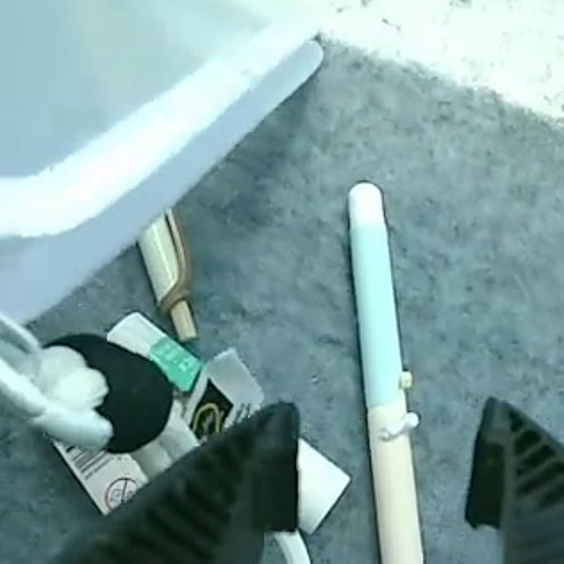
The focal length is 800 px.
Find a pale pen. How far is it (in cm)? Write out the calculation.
Location: (381, 363)
Opposite edges: (366, 428), (419, 422)
Span in pixels = sqrt((419 - 366)^2 + (428 - 422)^2) = 53 px
Real span ≈ 1.6 cm
Distance = focal length * real span / span in pixels = 800 * 1.6 / 53 = 24.2 cm
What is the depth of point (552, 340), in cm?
25.8
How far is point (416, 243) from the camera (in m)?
0.27
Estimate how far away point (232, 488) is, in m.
0.11
